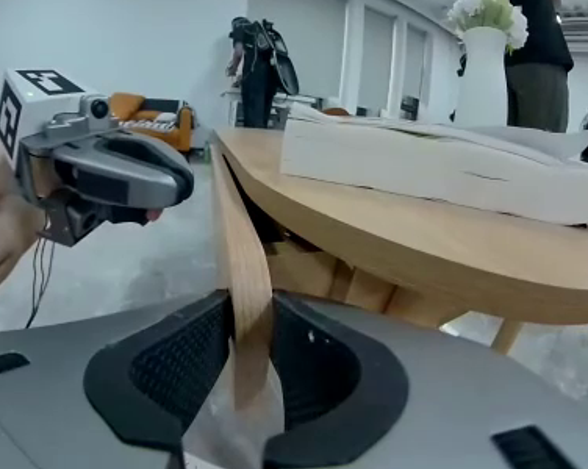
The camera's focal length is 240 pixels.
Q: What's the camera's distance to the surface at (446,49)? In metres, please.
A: around 3.25 meters
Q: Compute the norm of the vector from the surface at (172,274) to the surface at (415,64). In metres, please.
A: around 4.72 meters
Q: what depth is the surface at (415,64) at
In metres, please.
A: around 3.30 meters
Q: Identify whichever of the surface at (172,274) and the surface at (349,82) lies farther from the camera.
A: the surface at (349,82)
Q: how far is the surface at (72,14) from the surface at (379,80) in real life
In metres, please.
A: around 4.33 meters
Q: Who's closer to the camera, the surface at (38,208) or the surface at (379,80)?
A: the surface at (38,208)
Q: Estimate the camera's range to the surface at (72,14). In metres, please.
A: around 1.12 meters
